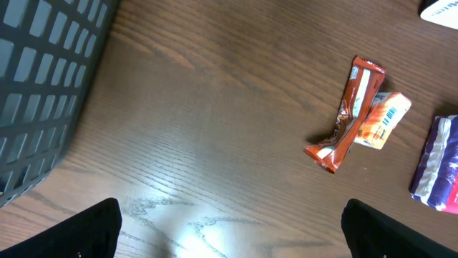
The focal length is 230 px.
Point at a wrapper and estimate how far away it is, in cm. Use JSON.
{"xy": [434, 186], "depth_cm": 33.7}
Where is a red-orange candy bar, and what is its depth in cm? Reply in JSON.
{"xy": [328, 153], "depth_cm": 31.2}
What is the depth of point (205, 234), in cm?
34.5
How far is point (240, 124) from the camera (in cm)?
33.6
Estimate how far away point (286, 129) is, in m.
0.34
